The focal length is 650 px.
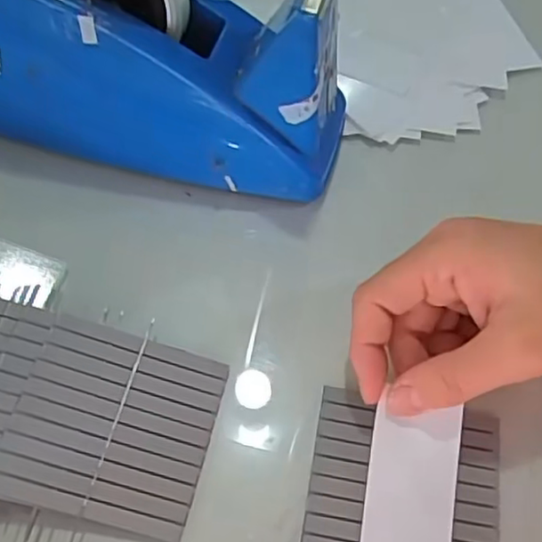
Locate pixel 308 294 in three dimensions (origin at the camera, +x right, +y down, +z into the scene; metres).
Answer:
(0.018, 0.011, 0.317)

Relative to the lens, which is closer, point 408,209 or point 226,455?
point 226,455

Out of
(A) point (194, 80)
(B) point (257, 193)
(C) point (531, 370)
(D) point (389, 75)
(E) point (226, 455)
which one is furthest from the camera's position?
(D) point (389, 75)

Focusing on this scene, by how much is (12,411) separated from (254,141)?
0.162 meters

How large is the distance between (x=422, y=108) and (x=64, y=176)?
20.2 centimetres

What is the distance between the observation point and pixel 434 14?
41.8 cm

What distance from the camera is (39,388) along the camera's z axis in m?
0.269

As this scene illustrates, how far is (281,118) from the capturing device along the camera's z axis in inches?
12.05

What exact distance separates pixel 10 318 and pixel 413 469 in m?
0.181

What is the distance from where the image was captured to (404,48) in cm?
39.9

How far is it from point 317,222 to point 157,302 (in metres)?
0.093

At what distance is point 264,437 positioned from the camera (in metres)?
0.274

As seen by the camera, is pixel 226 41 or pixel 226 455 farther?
pixel 226 41

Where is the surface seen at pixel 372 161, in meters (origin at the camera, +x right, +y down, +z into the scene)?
(0.057, -0.061, 0.364)

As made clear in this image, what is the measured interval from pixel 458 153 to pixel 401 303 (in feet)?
0.474

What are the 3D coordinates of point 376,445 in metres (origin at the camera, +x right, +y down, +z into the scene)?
(0.043, 0.072, 0.264)

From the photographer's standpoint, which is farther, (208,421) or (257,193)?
(257,193)

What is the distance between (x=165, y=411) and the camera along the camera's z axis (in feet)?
0.908

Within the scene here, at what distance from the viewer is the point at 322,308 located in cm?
31.4

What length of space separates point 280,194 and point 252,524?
162 mm

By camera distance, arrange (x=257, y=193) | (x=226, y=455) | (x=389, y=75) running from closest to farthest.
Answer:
(x=226, y=455)
(x=257, y=193)
(x=389, y=75)

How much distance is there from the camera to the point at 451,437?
0.264m

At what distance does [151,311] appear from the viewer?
0.991ft
